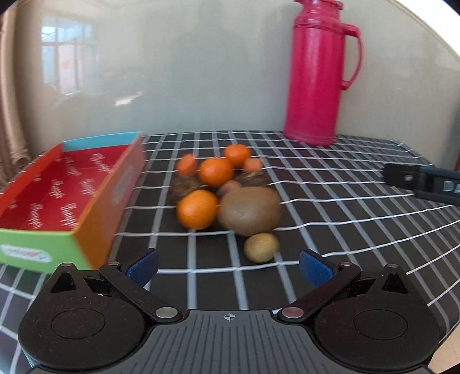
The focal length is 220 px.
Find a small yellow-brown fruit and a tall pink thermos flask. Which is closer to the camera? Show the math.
Small yellow-brown fruit: at (261, 247), depth ≈ 18.1 cm
Tall pink thermos flask: at (319, 72), depth ≈ 37.5 cm
Comparison: 18.1 < 37.5
Closer: small yellow-brown fruit
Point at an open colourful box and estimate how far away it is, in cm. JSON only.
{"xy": [66, 198], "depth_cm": 24.7}
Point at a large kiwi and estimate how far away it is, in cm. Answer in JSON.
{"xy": [249, 210], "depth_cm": 19.1}
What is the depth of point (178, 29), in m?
0.38
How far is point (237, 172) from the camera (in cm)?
32.6
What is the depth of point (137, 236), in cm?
20.7
